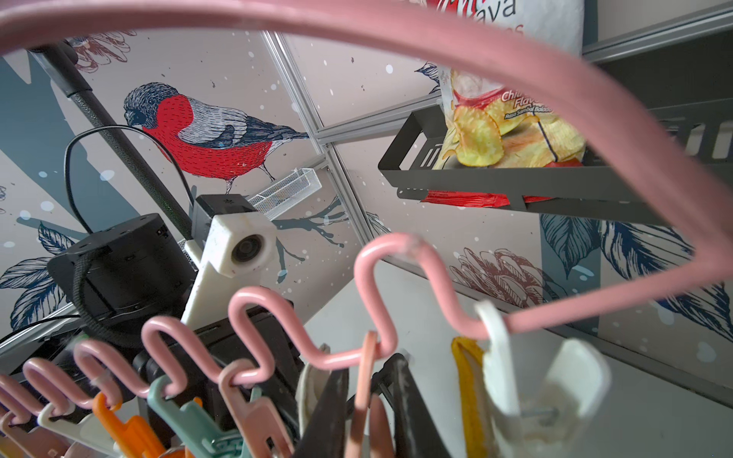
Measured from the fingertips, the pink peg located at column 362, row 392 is 18 mm away.
